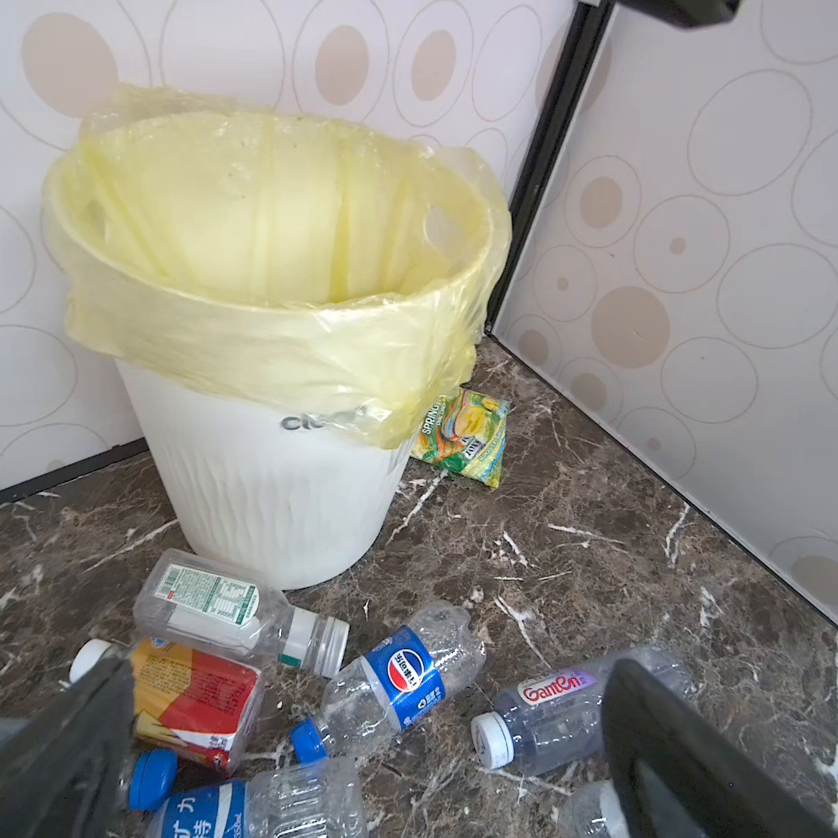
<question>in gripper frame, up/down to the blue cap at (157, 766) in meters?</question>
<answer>0.23 metres down.</answer>
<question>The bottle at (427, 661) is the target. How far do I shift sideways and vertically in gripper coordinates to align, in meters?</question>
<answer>0.05 metres to the right; 0.22 metres down.</answer>
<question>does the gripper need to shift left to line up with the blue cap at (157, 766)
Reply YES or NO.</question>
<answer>YES.</answer>
